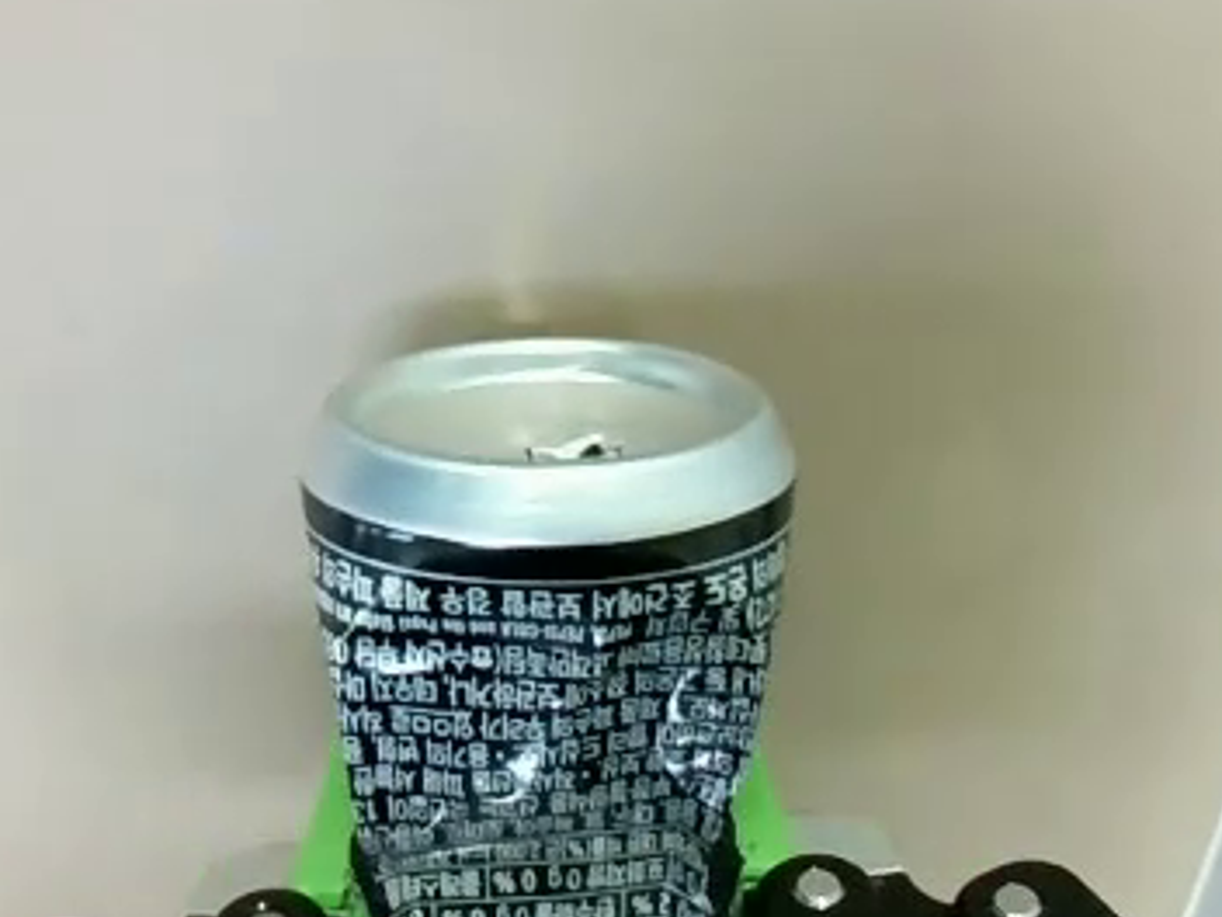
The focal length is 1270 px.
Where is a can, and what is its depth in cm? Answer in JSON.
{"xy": [546, 519], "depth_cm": 11.0}
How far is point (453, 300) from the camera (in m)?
0.153
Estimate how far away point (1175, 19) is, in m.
0.138
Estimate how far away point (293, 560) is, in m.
0.165
